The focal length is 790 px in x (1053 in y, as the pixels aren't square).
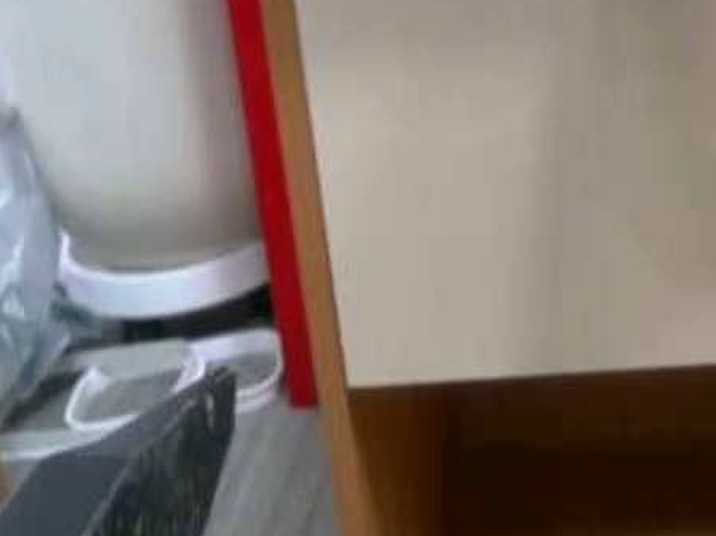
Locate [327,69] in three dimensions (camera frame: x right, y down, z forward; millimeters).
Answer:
(-10, -53, 297)

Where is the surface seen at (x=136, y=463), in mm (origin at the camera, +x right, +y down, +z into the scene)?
(-27, 19, 101)

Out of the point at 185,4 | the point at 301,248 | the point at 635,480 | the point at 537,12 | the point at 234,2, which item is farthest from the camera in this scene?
the point at 185,4

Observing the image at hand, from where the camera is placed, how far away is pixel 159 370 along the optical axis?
101.0cm

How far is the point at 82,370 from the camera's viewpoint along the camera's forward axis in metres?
1.03

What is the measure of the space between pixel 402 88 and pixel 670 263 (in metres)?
0.11

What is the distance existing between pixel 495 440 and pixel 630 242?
391mm

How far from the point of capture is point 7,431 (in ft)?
3.14

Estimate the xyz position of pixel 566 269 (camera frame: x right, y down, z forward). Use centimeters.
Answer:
(8.1, 0.0, 29.9)

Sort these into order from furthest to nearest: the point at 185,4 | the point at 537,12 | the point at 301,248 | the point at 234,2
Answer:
1. the point at 185,4
2. the point at 234,2
3. the point at 301,248
4. the point at 537,12

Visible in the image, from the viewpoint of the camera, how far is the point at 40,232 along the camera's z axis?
101.3 centimetres

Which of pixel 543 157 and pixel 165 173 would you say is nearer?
pixel 543 157

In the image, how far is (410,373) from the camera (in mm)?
327

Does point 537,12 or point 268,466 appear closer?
point 537,12

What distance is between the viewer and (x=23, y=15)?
0.94 m

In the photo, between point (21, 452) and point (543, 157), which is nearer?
point (543, 157)

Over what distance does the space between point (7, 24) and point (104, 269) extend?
229mm

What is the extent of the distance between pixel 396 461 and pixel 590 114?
20.3 cm

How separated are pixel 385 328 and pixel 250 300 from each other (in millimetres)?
762

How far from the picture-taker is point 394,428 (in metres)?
0.43

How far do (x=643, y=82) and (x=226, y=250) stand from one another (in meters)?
0.81

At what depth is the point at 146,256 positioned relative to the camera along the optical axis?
1.02 meters

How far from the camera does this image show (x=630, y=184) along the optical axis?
28.4 cm
